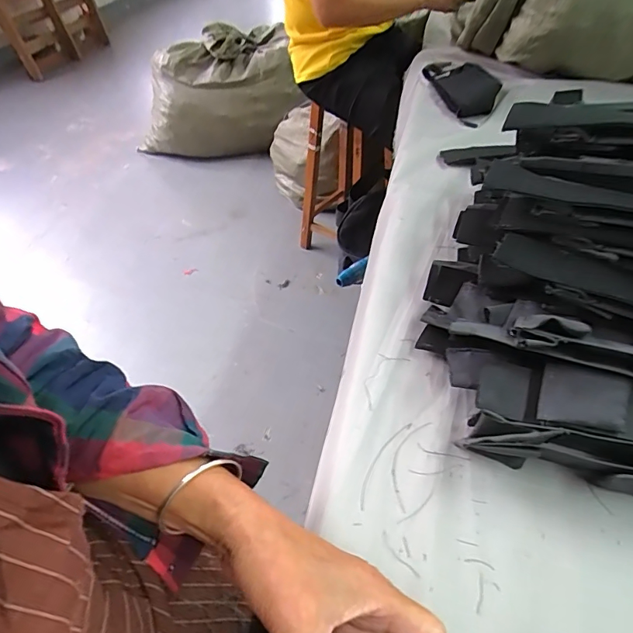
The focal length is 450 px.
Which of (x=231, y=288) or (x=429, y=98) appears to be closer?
(x=429, y=98)

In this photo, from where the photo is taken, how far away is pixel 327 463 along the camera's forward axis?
0.349 meters

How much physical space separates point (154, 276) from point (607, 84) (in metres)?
1.535

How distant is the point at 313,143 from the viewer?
1.512 meters

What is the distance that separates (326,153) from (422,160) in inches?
44.72

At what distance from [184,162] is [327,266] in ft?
3.852

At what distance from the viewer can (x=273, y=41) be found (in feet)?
7.497

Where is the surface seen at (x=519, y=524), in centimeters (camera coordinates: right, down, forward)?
(14.2, 14.5, 31.4)

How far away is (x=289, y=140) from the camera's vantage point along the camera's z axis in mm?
1916

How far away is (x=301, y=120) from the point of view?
5.989ft

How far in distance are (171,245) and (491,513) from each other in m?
1.742

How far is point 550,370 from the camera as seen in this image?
34.5 cm

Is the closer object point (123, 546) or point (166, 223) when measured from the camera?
point (123, 546)

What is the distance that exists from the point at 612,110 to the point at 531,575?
0.437 m

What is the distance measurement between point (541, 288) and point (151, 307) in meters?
1.566

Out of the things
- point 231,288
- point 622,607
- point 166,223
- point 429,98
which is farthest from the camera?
point 166,223

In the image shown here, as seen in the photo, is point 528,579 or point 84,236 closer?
point 528,579

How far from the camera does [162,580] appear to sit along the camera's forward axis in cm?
31.8

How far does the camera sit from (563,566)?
0.295 metres

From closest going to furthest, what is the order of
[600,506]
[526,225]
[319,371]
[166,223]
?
1. [600,506]
2. [526,225]
3. [319,371]
4. [166,223]

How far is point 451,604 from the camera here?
0.920 ft

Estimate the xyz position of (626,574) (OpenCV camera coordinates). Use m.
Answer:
(0.200, 0.166, 0.289)

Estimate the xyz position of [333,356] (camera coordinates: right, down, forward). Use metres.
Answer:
(0.051, 0.121, 1.360)
